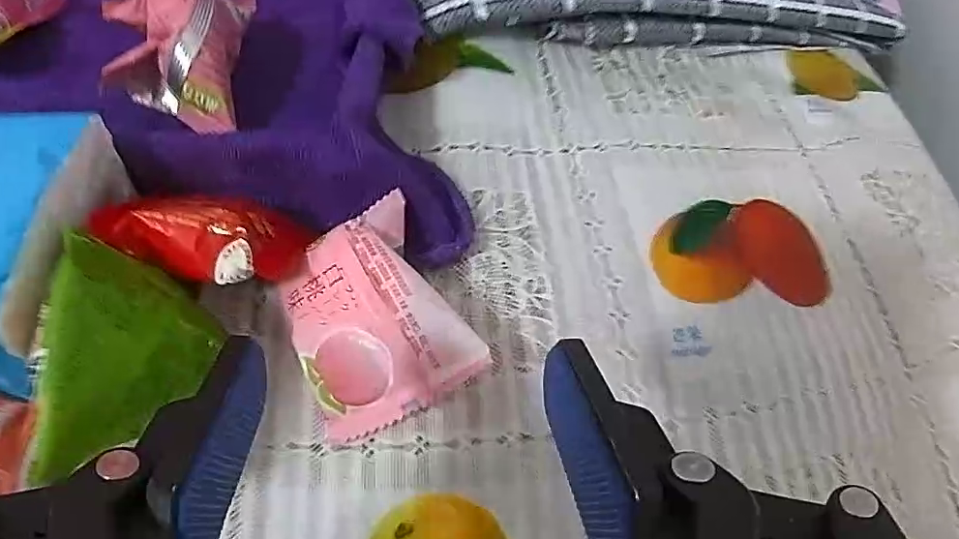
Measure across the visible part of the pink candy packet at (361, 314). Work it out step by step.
Real size ≈ 6.0 cm
Opposite edges: (318, 243), (418, 409)
Size in pixels = sqrt((418 - 318)^2 + (409 - 243)^2) = 194 px
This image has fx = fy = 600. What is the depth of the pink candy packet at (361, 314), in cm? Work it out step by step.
Distance from the camera = focal length * real size / size in pixels = 600 * 6.0 / 194 = 18.6 cm
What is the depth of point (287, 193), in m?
0.205
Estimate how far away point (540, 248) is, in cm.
21.2
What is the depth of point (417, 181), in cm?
20.7
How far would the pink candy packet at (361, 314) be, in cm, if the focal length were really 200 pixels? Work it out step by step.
Distance from the camera = focal length * real size / size in pixels = 200 * 6.0 / 194 = 6.2 cm
